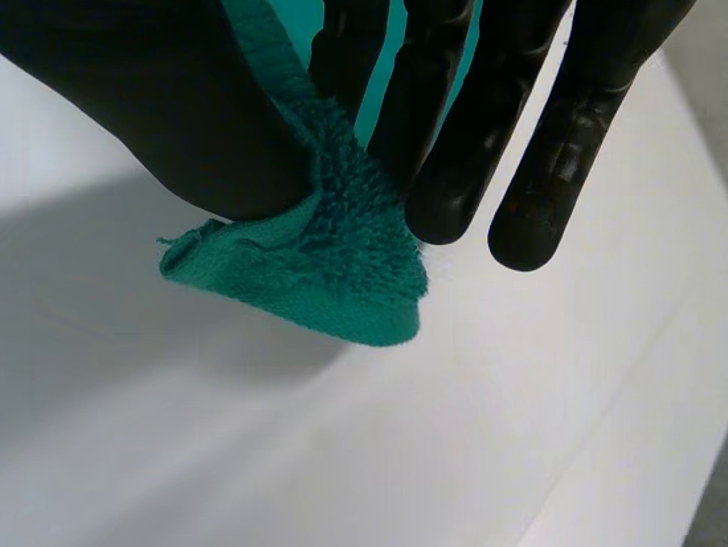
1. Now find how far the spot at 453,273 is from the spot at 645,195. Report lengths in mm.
Roughly 296 mm.
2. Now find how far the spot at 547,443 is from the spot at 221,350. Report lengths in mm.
Roughly 216 mm.
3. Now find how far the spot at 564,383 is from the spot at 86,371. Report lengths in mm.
Roughly 284 mm.
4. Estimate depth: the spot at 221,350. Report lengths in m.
Roughly 0.218 m.
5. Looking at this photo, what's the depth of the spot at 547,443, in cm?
Roughly 32.6 cm.
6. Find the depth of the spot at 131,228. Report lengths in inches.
Roughly 8.1 in.
